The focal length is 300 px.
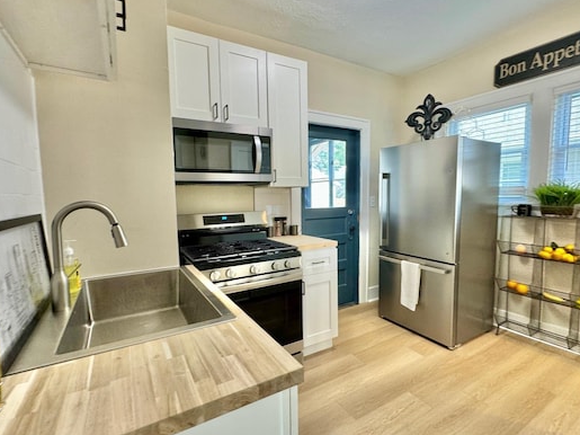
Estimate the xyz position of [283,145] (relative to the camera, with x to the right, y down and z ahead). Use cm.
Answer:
(-5, -57, 236)

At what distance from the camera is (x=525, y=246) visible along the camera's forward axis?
250 cm

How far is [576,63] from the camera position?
2.22 m

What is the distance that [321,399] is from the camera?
1.82 m

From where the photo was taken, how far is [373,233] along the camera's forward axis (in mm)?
3418

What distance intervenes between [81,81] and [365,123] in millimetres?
2626

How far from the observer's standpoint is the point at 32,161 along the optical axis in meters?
1.17

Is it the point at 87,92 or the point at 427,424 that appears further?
the point at 427,424

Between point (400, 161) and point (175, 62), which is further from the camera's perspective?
point (400, 161)

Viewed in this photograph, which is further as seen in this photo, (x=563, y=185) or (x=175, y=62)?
(x=563, y=185)

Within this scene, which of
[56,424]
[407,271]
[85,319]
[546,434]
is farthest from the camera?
[407,271]

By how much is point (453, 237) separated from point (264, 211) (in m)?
1.55

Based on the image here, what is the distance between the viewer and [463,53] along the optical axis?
2.91 meters

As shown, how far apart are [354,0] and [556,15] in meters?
1.63

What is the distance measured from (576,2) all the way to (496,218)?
168cm

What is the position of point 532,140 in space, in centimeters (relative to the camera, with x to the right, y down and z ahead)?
(206, -65, 249)

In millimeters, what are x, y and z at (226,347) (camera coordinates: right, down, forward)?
(-156, 324, 734)

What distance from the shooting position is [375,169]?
11.1 ft

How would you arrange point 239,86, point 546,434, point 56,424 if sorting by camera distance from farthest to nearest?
point 239,86 > point 546,434 > point 56,424

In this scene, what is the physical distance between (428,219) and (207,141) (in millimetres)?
1855

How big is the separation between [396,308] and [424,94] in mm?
2353

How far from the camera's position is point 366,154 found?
3.28 meters

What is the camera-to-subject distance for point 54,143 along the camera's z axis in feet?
4.28
